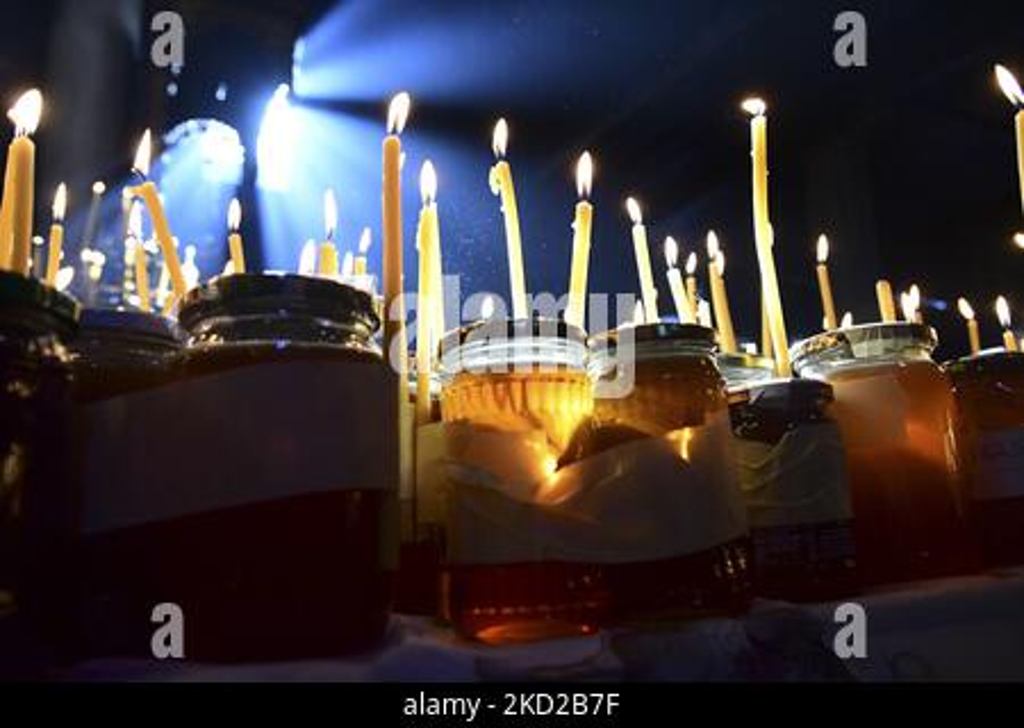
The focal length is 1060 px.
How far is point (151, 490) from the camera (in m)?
0.401
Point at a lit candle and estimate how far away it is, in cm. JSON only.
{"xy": [394, 240], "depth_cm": 49.3}
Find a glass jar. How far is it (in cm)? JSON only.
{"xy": [262, 478], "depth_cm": 39.8}
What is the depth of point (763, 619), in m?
0.443
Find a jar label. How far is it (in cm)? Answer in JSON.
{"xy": [237, 442], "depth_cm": 39.9}
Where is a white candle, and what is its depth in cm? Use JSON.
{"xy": [642, 262], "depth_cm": 66.3}
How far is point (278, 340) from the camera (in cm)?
43.0
